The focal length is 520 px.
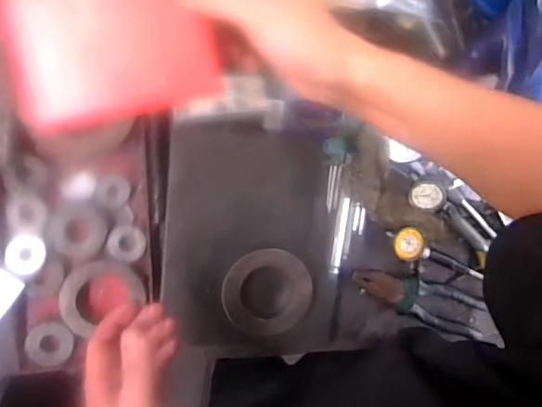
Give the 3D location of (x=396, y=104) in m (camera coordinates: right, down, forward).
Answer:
(0.087, -0.069, 0.364)

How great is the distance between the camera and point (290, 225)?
581 mm

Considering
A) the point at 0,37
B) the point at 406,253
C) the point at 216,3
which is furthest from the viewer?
the point at 406,253

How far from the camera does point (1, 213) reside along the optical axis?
53.6 cm

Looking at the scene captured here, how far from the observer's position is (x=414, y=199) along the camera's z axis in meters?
0.61

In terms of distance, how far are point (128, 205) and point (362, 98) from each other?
311 millimetres

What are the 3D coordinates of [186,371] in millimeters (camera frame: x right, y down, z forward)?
(-93, 183, 571)

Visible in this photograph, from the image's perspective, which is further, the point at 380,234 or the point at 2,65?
the point at 380,234

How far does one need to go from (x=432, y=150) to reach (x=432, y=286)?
0.28m

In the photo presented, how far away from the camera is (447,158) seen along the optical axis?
1.295ft

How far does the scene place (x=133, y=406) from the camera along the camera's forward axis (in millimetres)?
386

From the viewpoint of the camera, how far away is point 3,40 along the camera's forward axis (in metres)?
0.52

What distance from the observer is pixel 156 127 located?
55.2cm

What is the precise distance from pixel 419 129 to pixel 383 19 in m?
0.26

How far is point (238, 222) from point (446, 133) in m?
0.26

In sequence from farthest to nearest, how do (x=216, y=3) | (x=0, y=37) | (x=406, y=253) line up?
1. (x=406, y=253)
2. (x=0, y=37)
3. (x=216, y=3)

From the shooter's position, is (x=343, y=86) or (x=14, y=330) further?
(x=14, y=330)

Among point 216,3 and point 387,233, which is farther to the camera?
point 387,233

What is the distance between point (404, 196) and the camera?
0.62 m

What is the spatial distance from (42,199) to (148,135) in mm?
130

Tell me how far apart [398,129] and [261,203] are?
22.4cm

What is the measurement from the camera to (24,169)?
539 millimetres

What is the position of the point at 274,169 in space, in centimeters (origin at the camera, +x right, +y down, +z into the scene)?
(0.4, -3.7, 56.9)
